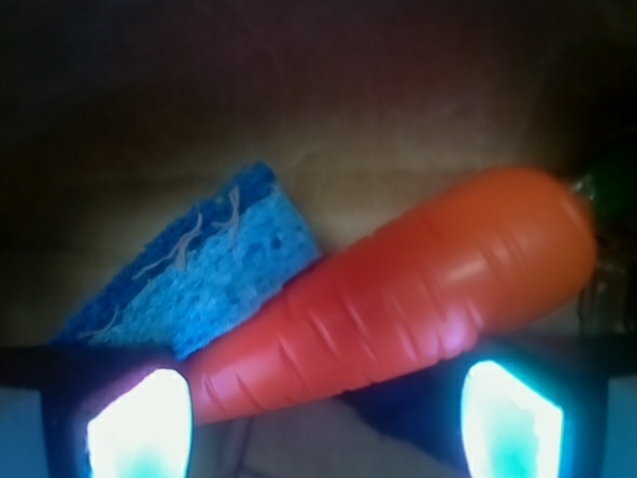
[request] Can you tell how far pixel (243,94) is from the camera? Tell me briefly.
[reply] That's 9.7 cm.
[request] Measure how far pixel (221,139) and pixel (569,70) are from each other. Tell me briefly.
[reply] Somewhere around 9.5 cm.
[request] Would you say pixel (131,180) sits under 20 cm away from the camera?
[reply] Yes
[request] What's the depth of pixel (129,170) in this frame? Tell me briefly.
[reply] 9.9 cm from the camera.
